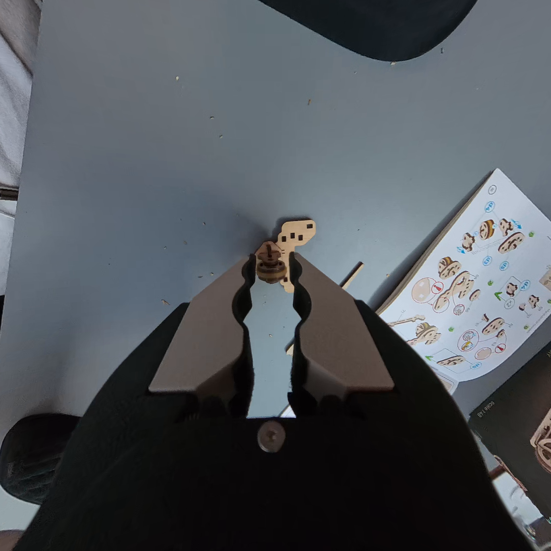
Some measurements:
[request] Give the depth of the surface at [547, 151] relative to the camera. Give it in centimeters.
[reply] 16.2 centimeters.
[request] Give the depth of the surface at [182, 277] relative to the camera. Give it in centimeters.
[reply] 18.0 centimeters.
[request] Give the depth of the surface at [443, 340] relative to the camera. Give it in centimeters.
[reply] 20.8 centimeters.
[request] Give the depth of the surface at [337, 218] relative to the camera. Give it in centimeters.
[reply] 17.1 centimeters.
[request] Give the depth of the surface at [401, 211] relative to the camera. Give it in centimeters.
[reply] 17.2 centimeters.
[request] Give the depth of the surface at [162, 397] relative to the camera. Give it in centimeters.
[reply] 6.2 centimeters.
